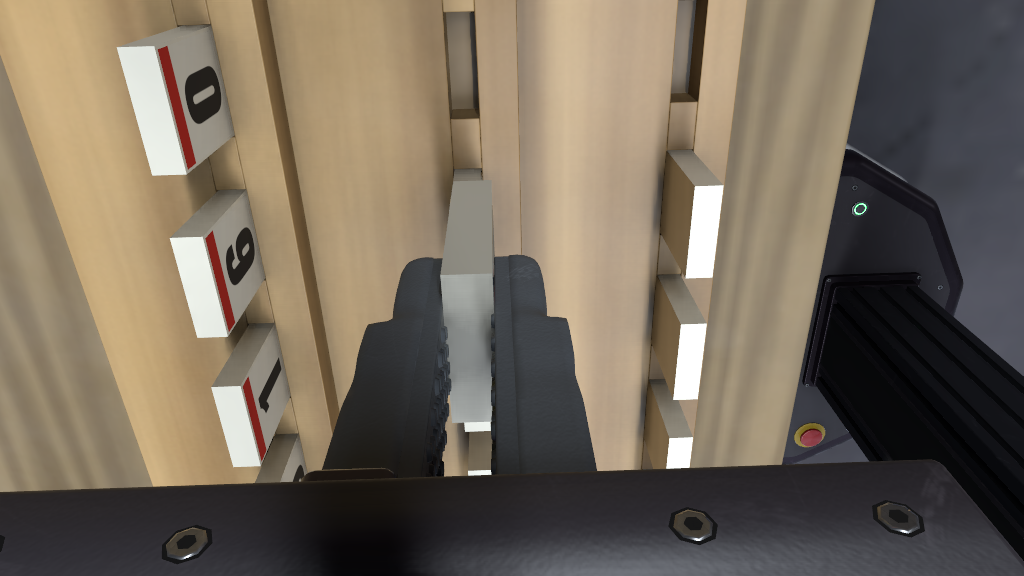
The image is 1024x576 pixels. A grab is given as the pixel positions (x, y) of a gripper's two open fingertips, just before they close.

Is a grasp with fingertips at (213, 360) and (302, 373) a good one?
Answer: Yes

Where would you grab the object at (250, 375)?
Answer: [[201, 371], [319, 376]]

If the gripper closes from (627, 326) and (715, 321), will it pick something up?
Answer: Yes

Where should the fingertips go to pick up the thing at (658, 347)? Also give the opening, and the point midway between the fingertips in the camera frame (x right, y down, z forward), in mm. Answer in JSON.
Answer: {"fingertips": [[633, 325], [709, 322]], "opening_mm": 34, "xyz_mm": [70, 16, 302]}

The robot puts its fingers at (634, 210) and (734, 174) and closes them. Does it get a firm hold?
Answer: Yes

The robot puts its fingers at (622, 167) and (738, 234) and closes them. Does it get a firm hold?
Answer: Yes

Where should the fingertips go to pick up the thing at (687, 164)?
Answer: [[642, 202], [722, 201]]

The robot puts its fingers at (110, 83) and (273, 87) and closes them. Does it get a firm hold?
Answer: Yes

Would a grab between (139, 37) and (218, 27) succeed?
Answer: Yes

